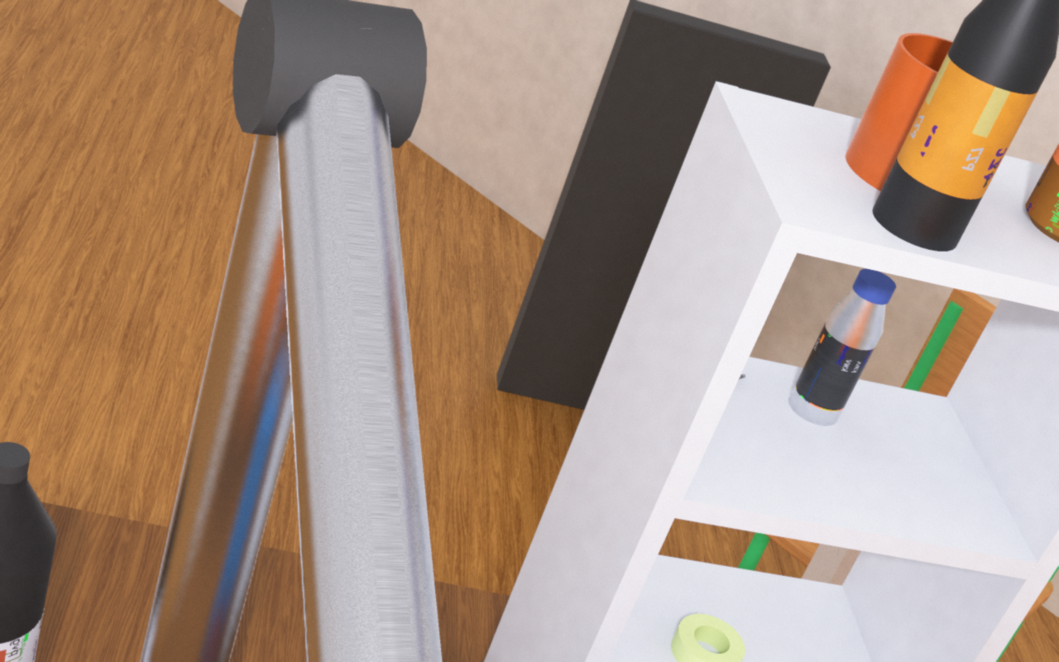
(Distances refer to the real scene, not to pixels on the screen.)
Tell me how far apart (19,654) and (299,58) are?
2.019 ft

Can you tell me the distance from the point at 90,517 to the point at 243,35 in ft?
2.642

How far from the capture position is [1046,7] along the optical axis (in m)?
0.894

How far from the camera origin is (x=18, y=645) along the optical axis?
1.188 metres

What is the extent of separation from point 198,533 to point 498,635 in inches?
17.49

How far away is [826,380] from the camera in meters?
1.174

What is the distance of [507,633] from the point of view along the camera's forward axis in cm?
136.3

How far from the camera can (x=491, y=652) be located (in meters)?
1.403

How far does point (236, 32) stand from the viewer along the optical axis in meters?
4.778

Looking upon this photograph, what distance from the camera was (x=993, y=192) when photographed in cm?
109.2

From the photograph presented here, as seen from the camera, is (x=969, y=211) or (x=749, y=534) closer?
(x=969, y=211)

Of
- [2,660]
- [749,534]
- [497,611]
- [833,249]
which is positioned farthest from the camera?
[749,534]

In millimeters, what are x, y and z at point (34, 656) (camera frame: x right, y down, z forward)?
(-405, 266, 1229)

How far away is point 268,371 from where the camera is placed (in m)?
0.952

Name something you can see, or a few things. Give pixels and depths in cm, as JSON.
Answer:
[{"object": "bottle", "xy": [842, 350], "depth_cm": 115.9}]

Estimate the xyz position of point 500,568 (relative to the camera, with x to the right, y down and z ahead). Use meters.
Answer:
(-0.059, 0.478, 3.032)

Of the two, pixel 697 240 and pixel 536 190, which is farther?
pixel 536 190

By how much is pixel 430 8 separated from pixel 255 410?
3506mm
